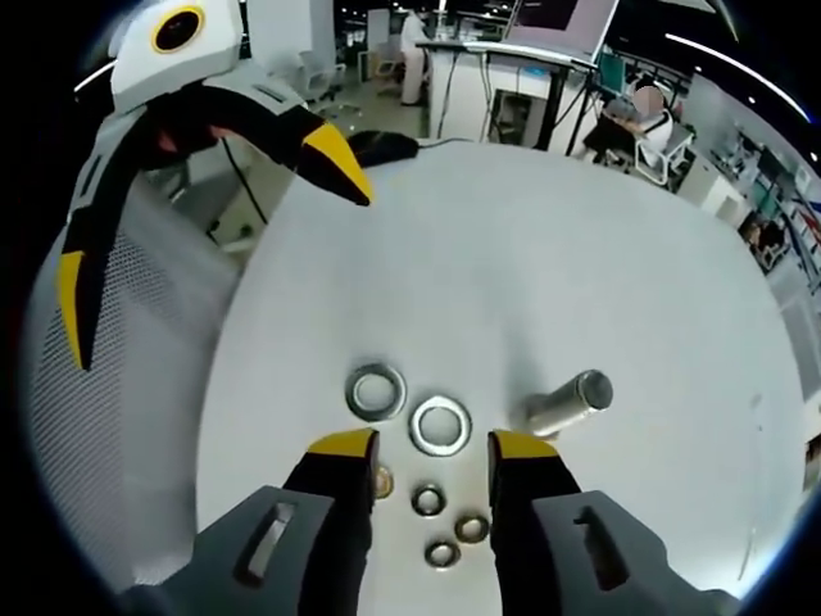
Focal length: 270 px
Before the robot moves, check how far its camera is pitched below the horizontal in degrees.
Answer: 57 degrees
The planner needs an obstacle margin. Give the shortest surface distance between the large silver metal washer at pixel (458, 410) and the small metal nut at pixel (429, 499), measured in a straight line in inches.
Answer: 0.6 inches
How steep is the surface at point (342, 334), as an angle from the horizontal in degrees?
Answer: 0 degrees
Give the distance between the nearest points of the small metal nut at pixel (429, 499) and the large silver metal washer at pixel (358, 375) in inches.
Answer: 1.7 inches
